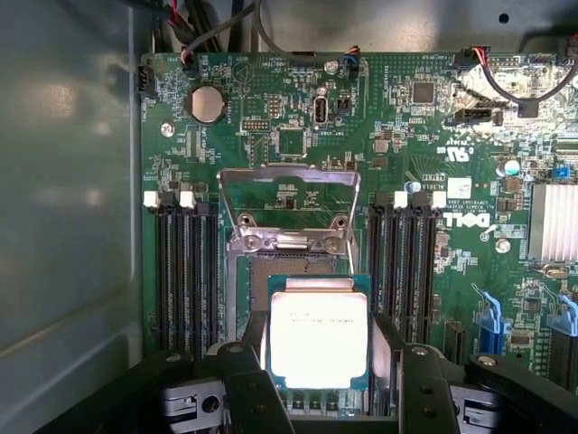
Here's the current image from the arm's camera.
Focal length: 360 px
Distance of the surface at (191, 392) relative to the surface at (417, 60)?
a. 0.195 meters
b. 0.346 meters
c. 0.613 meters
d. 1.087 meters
a
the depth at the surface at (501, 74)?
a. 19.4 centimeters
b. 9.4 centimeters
a
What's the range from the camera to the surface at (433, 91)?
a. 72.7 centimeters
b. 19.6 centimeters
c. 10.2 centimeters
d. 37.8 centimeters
b
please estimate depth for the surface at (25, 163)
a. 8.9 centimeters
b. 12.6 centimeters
b
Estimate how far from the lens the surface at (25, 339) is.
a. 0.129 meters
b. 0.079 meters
a
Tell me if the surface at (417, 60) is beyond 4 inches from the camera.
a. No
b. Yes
b
